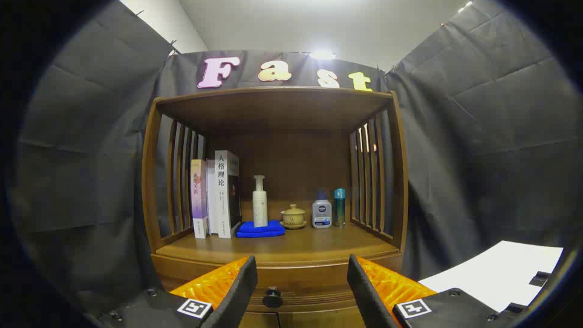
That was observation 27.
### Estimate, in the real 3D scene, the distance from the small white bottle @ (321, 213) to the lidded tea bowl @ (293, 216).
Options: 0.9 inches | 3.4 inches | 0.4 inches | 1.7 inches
3.4 inches

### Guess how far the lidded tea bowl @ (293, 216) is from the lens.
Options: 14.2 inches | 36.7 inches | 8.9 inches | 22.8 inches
22.8 inches

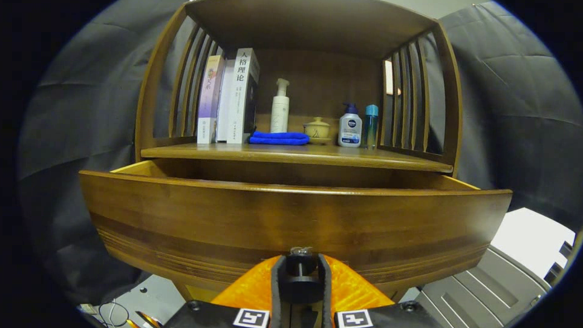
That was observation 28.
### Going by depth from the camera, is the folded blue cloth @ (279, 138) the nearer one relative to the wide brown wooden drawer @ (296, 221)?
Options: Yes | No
No

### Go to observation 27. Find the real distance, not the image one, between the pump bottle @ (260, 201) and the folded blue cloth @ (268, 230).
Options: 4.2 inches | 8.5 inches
4.2 inches

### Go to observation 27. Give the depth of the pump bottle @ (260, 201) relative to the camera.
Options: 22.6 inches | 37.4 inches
22.6 inches

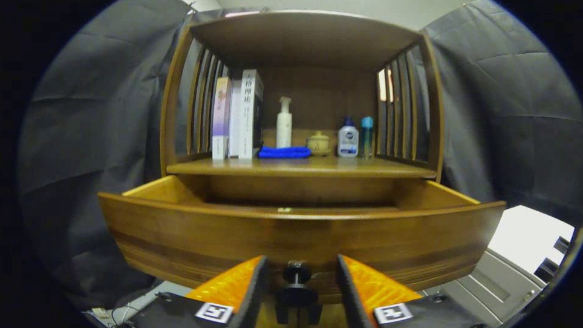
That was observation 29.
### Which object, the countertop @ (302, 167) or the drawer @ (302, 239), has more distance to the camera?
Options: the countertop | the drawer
the countertop

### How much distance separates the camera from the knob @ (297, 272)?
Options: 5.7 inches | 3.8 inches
5.7 inches

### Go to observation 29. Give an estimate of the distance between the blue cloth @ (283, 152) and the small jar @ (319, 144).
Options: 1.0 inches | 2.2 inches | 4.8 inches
4.8 inches

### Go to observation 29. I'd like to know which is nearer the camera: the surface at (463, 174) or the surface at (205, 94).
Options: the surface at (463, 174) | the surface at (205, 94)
the surface at (205, 94)

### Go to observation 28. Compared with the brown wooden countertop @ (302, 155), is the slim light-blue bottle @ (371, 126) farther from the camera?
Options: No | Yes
Yes

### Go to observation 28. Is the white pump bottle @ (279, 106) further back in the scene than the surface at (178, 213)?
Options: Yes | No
Yes

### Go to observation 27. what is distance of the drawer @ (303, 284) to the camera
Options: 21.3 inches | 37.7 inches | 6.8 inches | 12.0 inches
12.0 inches

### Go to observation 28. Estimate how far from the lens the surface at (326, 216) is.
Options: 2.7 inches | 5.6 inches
5.6 inches

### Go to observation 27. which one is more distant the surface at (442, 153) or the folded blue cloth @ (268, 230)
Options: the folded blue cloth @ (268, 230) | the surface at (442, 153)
the surface at (442, 153)

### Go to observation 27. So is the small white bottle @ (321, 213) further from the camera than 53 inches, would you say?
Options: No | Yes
No

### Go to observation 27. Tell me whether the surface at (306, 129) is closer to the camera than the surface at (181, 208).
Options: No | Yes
No

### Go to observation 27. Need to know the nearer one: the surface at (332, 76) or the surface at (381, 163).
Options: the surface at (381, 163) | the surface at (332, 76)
the surface at (381, 163)

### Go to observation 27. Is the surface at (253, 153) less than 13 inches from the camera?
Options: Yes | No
No

